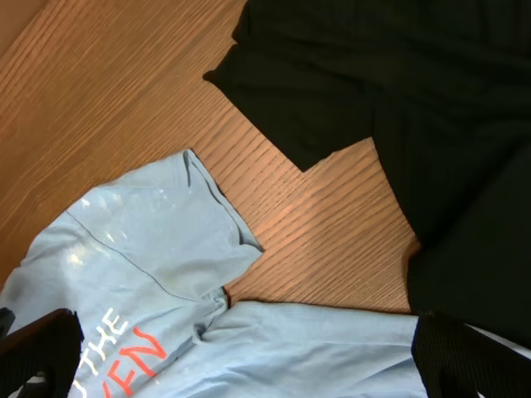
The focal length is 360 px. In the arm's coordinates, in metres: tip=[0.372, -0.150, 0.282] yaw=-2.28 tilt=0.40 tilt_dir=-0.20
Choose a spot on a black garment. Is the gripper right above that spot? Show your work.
Black garment: at (462, 79)
Going straight down, the gripper lands at: (303, 209)
Offset right in the image ≈ 0.142 m
Offset up in the image ≈ 0.126 m
Image right, in the arm's axes = (cos(yaw), sin(yaw)) = (cos(-2.28), sin(-2.28)) = (-0.651, -0.759)
Image up, in the arm's axes = (-sin(yaw), cos(yaw)) = (0.759, -0.651)
Move = offset right × image right + offset up × image up = 0.142 × (-0.651, -0.759) + 0.126 × (0.759, -0.651) = (0.003, -0.190) m
New position = tip + move = (0.372, -0.150) + (0.003, -0.190) = (0.375, -0.340) m
Length of the move = √(0.003² + (-0.190)²) = 0.190 m
Lined up (within 0.02 m)? 0.190 ≥ 0.02, so no
